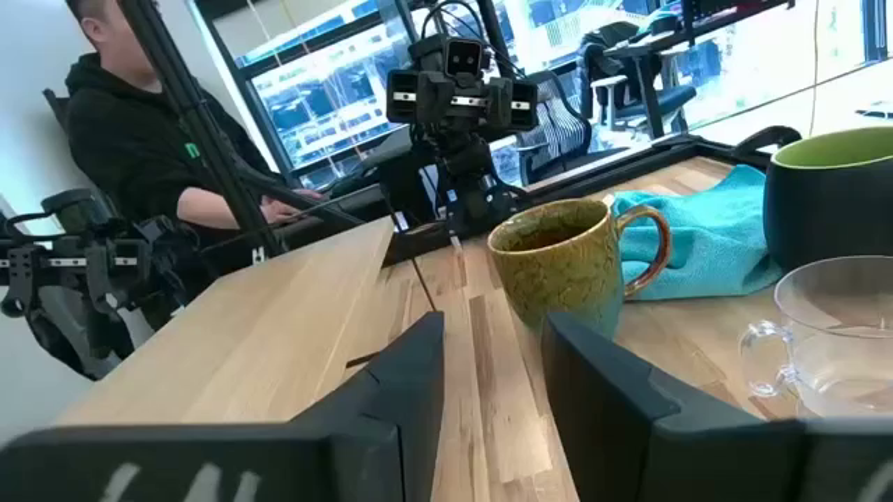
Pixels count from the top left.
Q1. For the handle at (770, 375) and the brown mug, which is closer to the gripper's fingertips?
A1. the brown mug

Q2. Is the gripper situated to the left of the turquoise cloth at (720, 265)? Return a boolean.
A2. true

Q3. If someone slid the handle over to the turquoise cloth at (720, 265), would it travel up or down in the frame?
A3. up

